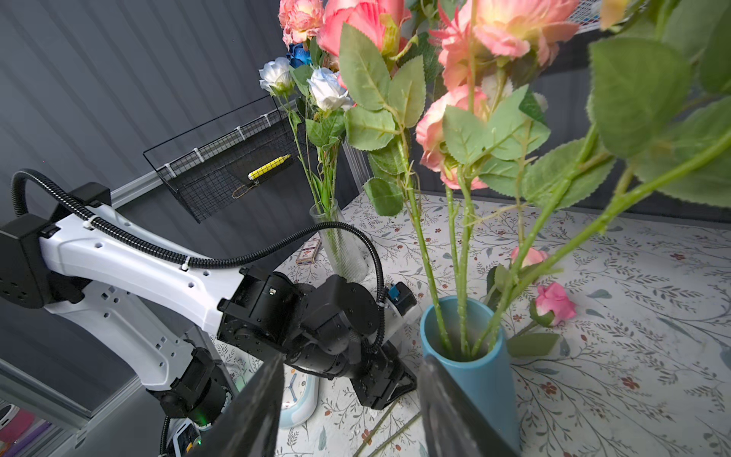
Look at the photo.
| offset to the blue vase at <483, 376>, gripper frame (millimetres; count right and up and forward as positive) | (110, -113, 72) |
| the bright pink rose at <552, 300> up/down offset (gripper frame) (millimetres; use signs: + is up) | -188 |
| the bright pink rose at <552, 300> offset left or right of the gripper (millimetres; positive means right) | 310 |
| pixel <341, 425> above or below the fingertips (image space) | below |
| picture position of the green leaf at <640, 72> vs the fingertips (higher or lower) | higher |
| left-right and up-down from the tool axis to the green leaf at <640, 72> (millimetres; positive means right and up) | (107, 91) |
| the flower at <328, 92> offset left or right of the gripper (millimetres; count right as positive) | -31 |
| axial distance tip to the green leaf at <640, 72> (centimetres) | 4.4 |
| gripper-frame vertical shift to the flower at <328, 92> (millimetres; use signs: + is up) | 78 |
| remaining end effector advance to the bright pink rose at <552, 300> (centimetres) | 23.5 |
